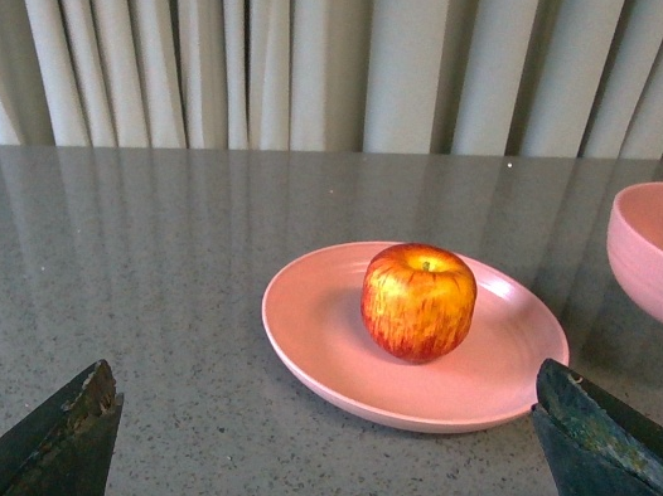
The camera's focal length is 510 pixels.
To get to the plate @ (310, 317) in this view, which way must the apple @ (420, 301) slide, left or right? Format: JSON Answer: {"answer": "left"}
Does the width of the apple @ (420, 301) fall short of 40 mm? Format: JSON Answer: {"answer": false}
